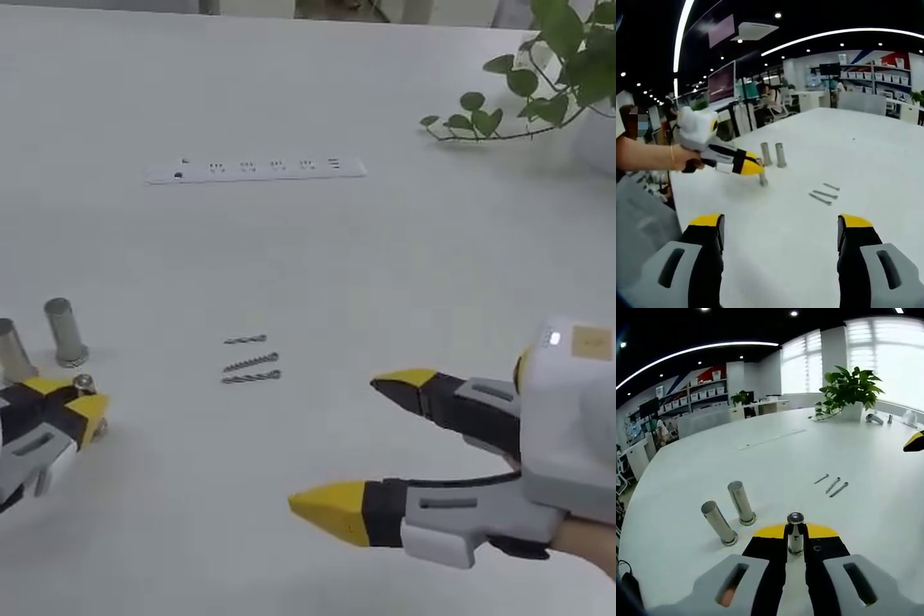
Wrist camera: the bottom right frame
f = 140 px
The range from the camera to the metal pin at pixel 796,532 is 10.3 centimetres.
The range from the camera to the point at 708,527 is 17.7 centimetres.
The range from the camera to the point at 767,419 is 85.7 centimetres.
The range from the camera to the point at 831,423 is 64.0 centimetres.
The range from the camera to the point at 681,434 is 85.0 centimetres.
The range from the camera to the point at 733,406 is 320.1 centimetres.
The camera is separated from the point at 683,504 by 22.9 centimetres.
